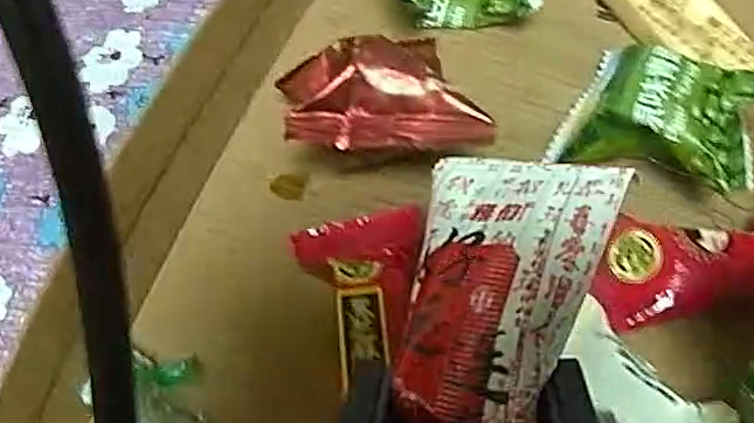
Depth estimate for the dark red foil packet at pixel 367,90, please.
a) 18.0 in
b) 4.2 in
c) 11.0 in
d) 6.8 in
-> d) 6.8 in
Measure the width of the dark red foil packet at pixel 367,90 from the image.
a) 1.1 in
b) 0.4 in
c) 1.9 in
d) 0.7 in
-> a) 1.1 in
